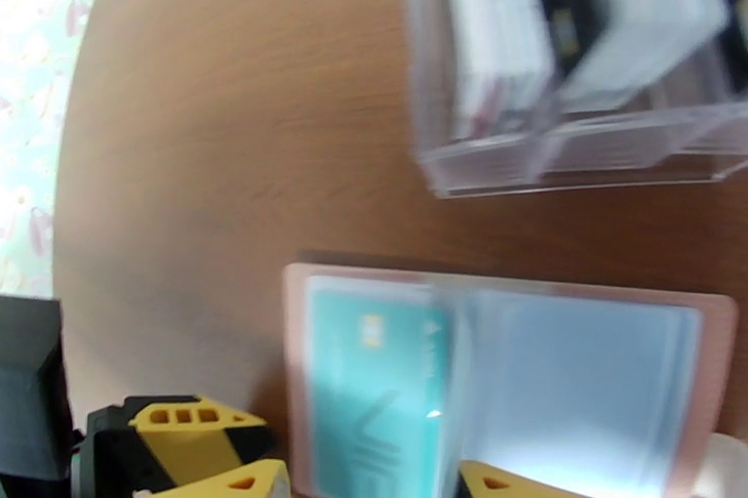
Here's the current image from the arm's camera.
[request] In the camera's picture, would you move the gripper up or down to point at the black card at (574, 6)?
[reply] In the picture, up.
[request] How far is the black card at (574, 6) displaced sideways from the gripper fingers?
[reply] About 34 mm right.
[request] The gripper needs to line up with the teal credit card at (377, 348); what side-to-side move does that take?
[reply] I'd say 4 mm left.
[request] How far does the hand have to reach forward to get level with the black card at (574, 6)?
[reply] The black card at (574, 6): 21 mm.
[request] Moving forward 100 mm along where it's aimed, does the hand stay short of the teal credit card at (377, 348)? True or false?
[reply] false
